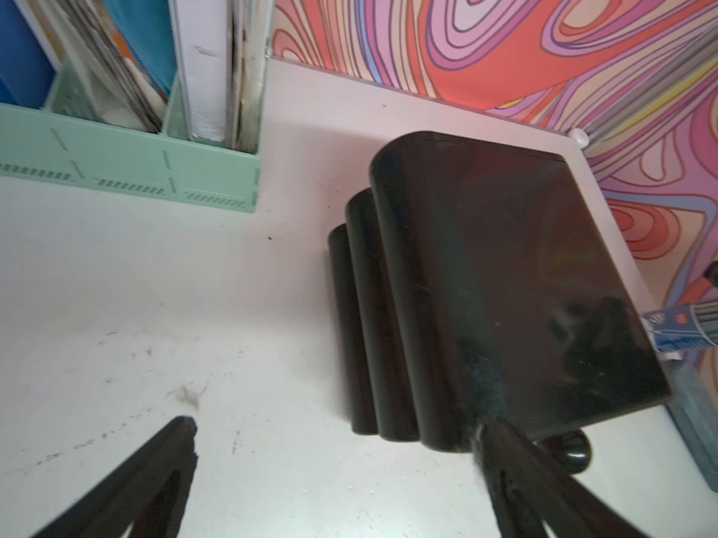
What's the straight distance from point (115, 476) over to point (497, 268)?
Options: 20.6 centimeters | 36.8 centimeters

20.6 centimeters

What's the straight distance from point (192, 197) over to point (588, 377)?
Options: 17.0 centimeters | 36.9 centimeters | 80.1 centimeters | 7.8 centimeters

36.9 centimeters

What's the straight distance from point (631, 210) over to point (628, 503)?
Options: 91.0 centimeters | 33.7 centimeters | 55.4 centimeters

55.4 centimeters

